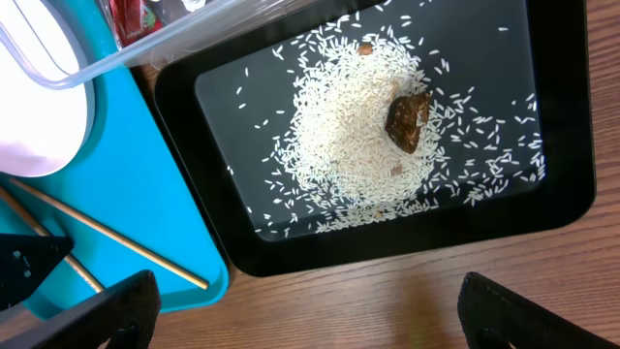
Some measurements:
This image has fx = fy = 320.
Question: How should the jaws travel relative to themselves to get to the brown scrap at pixel (410, 108)? Report lengths in cm.
Answer: About 7.0 cm to the right, 2.2 cm up and 14.5 cm forward.

Question: How far to go forward till I'm level with the black tray at pixel (547, 205)? Report lengths in cm.
Answer: 13.2 cm or so.

Question: The black tray at pixel (547, 205) sits on which side of the fingers, left or right?
Answer: That's right.

